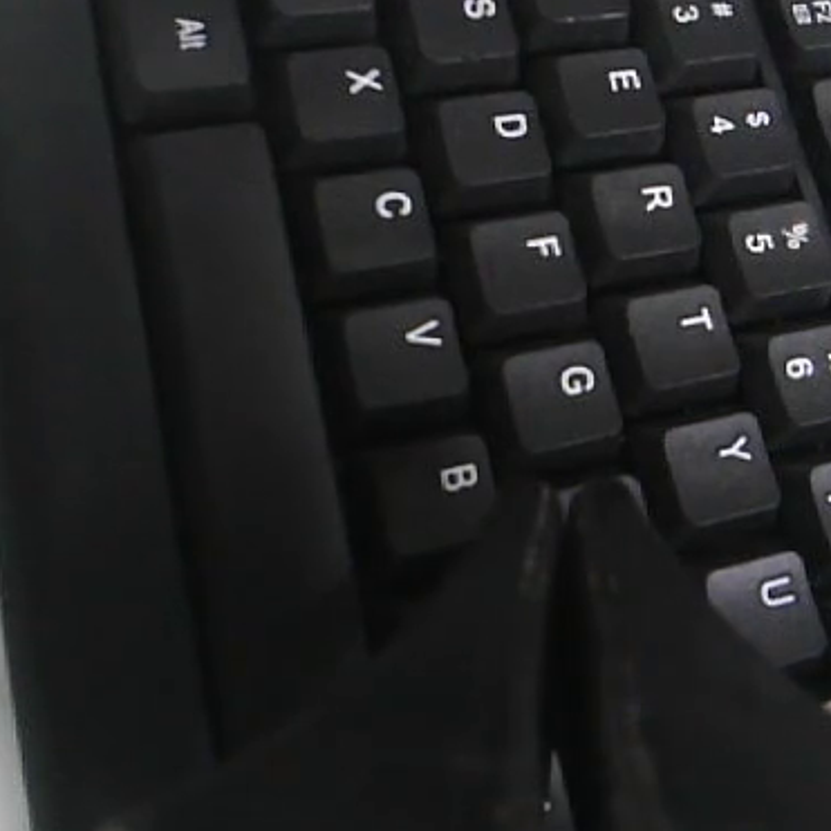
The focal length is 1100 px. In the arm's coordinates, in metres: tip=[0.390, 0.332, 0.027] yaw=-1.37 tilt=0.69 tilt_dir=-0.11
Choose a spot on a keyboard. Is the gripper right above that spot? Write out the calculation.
Keyboard: at (419, 162)
Where the gripper would land: (523, 621)
Offset right in the picture ≈ -0.016 m
Offset up in the picture ≈ 0.061 m
Picture right, in the arm's axes = (cos(yaw), sin(yaw)) = (cos(-1.37), sin(-1.37)) = (0.199, -0.980)
Picture up, in the arm's axes = (-sin(yaw), cos(yaw)) = (0.980, 0.199)
Move = offset right × picture right + offset up × picture up = -0.016 × (0.199, -0.980) + 0.061 × (0.980, 0.199) = (0.057, 0.028) m
Target = tip + move = (0.390, 0.332) + (0.057, 0.028) = (0.447, 0.360) m
Length of the move = √(0.057² + 0.028²) = 0.064 m
Lined up (within 0.02 m)? 0.064 ≥ 0.02, so no
